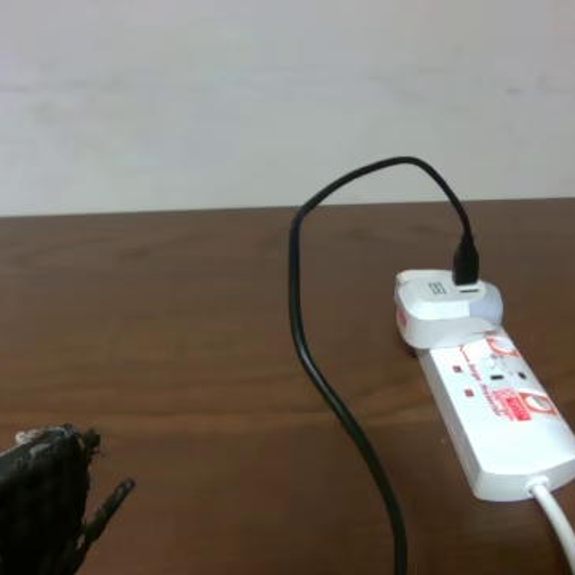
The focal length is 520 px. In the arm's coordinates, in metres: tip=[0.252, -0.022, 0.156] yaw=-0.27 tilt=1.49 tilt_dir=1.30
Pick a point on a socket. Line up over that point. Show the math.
Socket: pixel (502, 404)
Where the gripper would land: below the image
Offset right in the image ≈ 0.095 m
Offset up in the image ≈ 0.169 m
Image right, in the arm's axes = (cos(yaw), sin(yaw)) = (cos(-0.27), sin(-0.27)) = (0.964, -0.267)
Image up, in the arm's axes = (-sin(yaw), cos(yaw)) = (0.267, 0.964)
Move = offset right * image right + offset up * image up = 0.095 * (0.964, -0.267) + 0.169 * (0.267, 0.964) = (0.137, 0.138) m
Goal = tip + move = (0.252, -0.022) + (0.137, 0.138) = (0.389, 0.116) m
Length of the move = sqrt(0.137^2 + 0.138^2) = 0.194 m
Lined up to begin with (within 0.02 m)? 0.194 >= 0.02, so no
